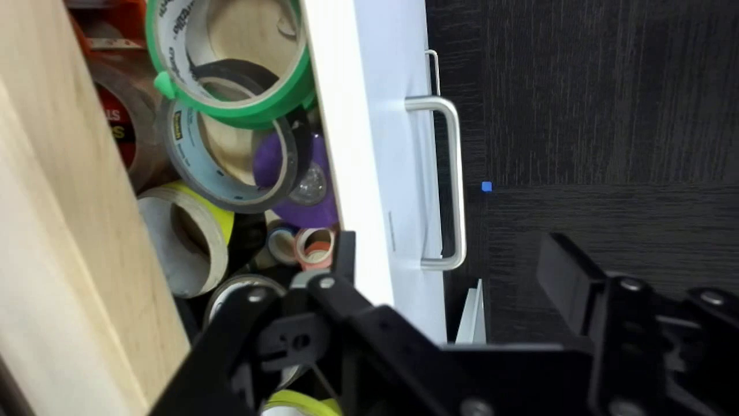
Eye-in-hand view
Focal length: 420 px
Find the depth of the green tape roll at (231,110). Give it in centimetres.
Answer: 21.9 centimetres
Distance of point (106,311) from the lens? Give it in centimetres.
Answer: 19.1 centimetres
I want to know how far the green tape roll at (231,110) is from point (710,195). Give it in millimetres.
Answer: 1043 millimetres
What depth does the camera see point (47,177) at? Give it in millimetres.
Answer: 166 millimetres
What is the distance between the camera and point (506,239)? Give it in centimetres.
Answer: 106.9 centimetres
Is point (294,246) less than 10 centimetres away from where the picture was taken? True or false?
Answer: false
